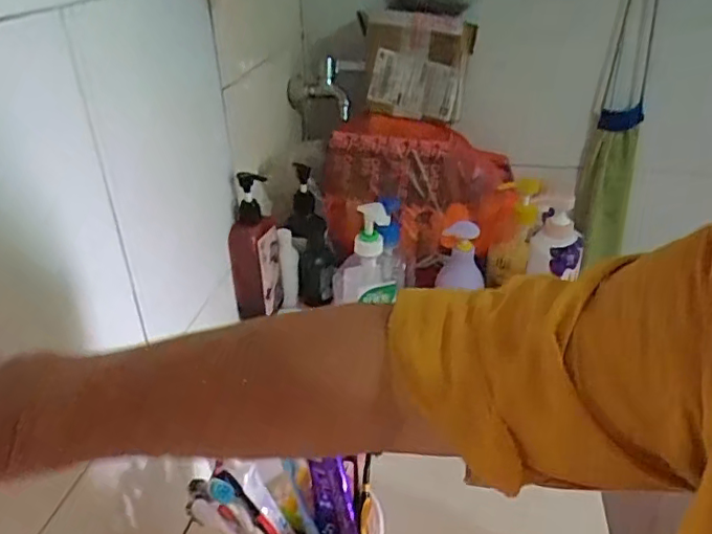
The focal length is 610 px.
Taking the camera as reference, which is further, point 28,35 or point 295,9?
point 295,9

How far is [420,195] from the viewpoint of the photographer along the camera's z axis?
86.3 centimetres

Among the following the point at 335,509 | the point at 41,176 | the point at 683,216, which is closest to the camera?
the point at 41,176

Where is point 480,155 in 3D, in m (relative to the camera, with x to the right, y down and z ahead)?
(0.173, -0.156, 0.853)

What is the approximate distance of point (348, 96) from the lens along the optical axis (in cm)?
85.8

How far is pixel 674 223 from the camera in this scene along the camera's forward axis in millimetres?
964

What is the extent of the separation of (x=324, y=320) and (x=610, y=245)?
765mm

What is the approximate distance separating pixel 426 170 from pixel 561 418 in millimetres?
604

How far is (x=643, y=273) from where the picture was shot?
0.853 ft

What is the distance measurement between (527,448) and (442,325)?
7.4 centimetres

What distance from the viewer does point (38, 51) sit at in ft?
1.365

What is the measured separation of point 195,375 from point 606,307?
20.0 cm

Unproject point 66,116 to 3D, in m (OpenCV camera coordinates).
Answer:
(-0.211, -0.109, 0.445)

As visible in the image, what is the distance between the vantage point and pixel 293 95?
87.4 centimetres

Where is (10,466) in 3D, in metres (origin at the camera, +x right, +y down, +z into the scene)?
(-0.155, 0.090, 0.275)

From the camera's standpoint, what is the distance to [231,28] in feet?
2.613

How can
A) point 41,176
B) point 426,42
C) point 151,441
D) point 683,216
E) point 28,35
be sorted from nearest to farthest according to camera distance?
point 151,441
point 28,35
point 41,176
point 426,42
point 683,216

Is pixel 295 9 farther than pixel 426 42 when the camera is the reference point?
Yes

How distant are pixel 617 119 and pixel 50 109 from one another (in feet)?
2.331

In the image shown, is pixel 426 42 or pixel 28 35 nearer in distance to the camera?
pixel 28 35

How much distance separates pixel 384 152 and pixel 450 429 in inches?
22.62

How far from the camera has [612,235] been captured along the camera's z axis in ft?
3.141

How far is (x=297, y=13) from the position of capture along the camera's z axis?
823 mm
